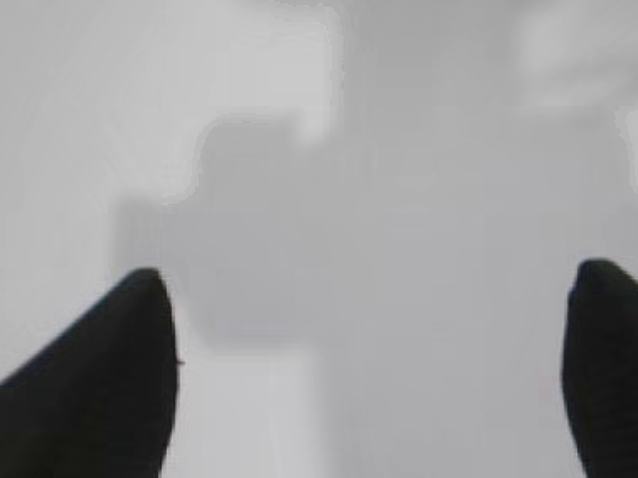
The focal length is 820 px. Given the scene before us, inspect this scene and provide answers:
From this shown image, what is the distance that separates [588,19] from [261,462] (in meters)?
0.118

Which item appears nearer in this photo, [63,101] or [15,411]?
[15,411]

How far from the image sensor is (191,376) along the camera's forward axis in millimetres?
176

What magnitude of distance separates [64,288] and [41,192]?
22mm

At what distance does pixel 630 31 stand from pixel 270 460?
120 millimetres

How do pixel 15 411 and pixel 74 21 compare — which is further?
pixel 74 21

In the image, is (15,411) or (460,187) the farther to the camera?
(460,187)

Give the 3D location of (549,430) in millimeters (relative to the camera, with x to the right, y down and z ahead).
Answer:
(46, 38, 167)

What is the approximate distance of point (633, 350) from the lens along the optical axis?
3.70 inches

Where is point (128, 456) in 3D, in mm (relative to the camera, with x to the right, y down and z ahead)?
(-23, 26, 105)

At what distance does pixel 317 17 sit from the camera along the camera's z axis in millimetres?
186

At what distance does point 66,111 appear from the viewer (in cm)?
18.7

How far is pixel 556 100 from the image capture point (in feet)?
0.585

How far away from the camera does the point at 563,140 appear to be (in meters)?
0.177

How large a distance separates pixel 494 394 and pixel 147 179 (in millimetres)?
87

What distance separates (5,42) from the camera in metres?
0.192

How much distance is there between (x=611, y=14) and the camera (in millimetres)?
179

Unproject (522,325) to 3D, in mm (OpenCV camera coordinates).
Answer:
(42, 18, 171)

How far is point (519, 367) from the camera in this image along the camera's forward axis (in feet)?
0.557

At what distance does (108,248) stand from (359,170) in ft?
0.185

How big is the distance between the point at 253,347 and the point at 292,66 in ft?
0.204
